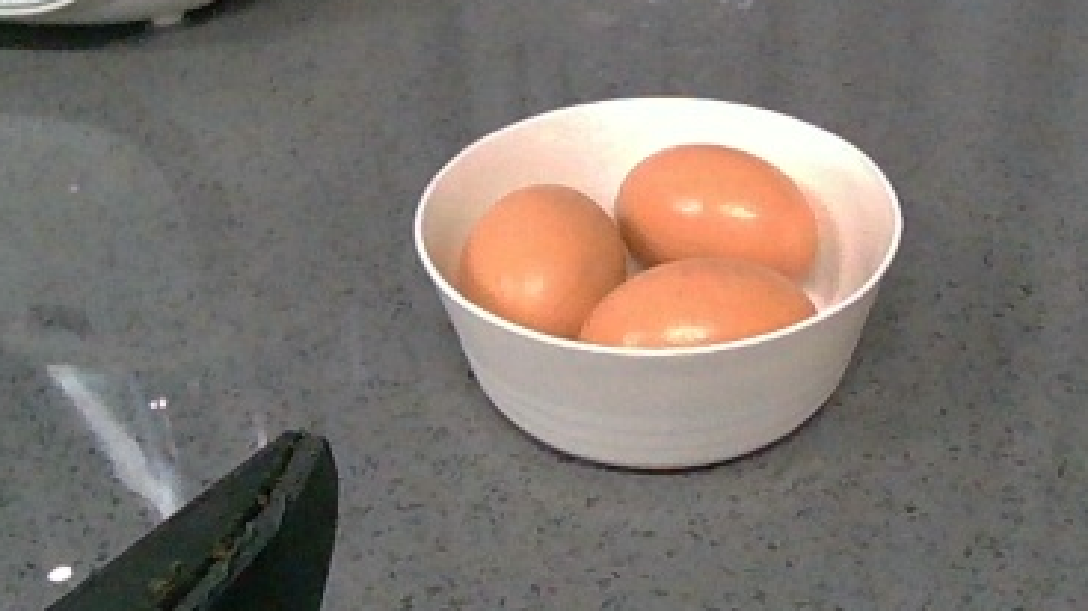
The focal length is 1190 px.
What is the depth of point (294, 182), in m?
0.40
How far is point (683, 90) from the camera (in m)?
0.47
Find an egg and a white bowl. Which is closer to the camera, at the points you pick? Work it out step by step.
Egg: pixel (701, 200), depth: about 31.0 cm
White bowl: pixel (600, 401), depth: about 25.6 cm
Depths: 25.6 < 31.0
Answer: white bowl
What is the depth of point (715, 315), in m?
0.26
